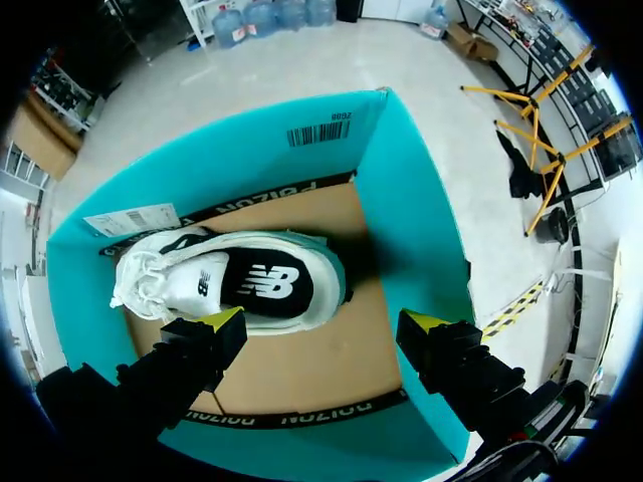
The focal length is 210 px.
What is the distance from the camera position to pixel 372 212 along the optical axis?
0.666 feet

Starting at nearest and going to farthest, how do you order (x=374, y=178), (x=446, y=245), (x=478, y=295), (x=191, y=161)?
(x=446, y=245), (x=191, y=161), (x=374, y=178), (x=478, y=295)

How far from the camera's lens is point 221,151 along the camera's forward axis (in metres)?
0.12

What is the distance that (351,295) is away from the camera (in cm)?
22.1

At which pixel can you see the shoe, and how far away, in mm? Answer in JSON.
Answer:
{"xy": [231, 280], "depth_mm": 187}

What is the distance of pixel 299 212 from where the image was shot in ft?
0.78

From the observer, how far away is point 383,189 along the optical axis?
0.16m

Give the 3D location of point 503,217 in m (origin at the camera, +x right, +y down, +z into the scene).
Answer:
(0.286, -0.031, 0.245)

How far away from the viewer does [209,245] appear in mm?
144

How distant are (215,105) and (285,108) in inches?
10.22

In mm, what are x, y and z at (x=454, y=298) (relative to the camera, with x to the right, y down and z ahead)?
(70, 33, 95)

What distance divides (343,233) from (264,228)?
88 mm

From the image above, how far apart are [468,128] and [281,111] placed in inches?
13.18

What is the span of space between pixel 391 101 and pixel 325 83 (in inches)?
8.96

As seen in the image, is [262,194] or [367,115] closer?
[367,115]

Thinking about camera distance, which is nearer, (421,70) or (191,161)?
(191,161)

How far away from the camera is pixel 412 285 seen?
14.9 cm

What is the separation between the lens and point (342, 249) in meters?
0.23
